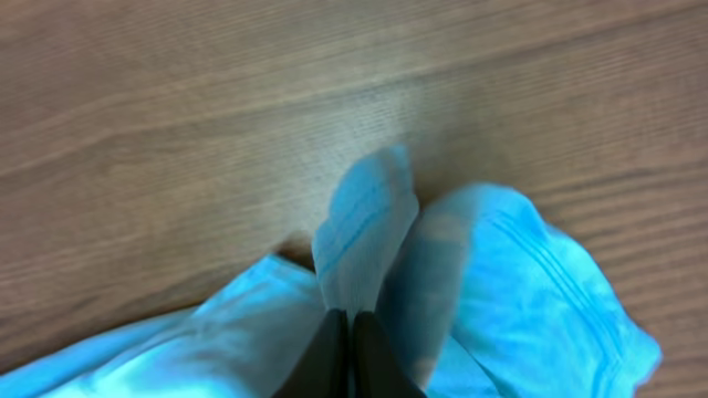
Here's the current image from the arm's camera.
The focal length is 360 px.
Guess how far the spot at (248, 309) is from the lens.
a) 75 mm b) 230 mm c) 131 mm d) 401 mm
b) 230 mm
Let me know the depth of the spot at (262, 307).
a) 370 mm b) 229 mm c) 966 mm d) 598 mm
b) 229 mm
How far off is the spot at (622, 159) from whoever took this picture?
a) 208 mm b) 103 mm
a) 208 mm
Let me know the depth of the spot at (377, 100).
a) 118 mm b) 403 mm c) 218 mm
c) 218 mm
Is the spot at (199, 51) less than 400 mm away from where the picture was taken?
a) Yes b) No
a) Yes
